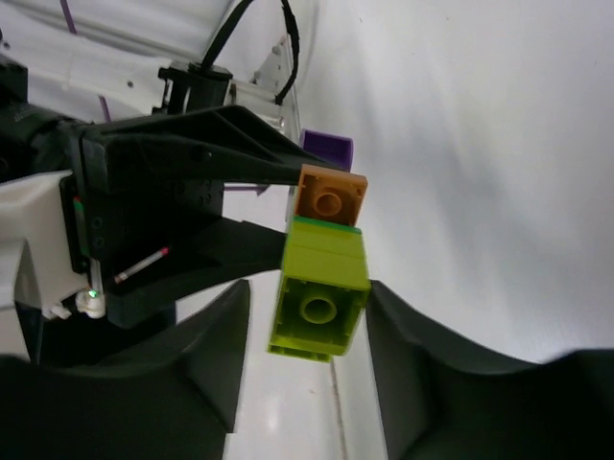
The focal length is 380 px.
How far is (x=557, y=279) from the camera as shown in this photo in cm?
24.7

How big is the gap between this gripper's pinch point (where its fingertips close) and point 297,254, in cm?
1.5

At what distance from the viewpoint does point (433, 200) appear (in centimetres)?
33.2

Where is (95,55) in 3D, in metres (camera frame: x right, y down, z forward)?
(-0.249, -0.205, 0.425)

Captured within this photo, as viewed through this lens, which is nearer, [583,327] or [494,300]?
[583,327]

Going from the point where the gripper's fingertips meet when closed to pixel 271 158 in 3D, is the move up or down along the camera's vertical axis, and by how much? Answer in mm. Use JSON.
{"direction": "up", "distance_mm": 61}

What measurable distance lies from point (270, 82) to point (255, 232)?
38.8 centimetres

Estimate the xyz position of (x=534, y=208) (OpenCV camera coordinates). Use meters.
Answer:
(0.154, -0.018, 0.261)

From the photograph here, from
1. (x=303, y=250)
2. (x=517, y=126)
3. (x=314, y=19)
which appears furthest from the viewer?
(x=314, y=19)

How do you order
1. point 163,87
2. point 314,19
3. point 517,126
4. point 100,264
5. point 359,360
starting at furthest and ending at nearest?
point 314,19 → point 163,87 → point 359,360 → point 517,126 → point 100,264

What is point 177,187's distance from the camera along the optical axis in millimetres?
202

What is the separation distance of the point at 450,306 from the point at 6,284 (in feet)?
0.952

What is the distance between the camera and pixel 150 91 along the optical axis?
1.464 feet

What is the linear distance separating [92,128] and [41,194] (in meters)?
0.033

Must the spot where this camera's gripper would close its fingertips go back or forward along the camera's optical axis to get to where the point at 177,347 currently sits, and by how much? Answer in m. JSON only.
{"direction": "back", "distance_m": 0.066}

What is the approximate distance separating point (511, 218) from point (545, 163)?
0.144 ft

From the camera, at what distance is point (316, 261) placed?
0.143m

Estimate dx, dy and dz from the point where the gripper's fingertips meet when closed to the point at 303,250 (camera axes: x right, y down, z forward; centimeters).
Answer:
(-0.1, -1.5, 0.0)

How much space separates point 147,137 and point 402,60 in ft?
0.971

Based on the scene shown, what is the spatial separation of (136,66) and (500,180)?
412 mm

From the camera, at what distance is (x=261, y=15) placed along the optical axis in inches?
24.36

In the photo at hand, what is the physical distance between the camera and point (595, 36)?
0.236 m

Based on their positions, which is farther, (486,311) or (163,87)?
(163,87)

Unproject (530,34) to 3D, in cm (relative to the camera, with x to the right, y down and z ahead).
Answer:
(15.6, -14.4, 26.9)

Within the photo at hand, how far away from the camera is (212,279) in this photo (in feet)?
0.681

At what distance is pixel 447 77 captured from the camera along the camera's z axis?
0.325 metres

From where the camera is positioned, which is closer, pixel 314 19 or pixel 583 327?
pixel 583 327
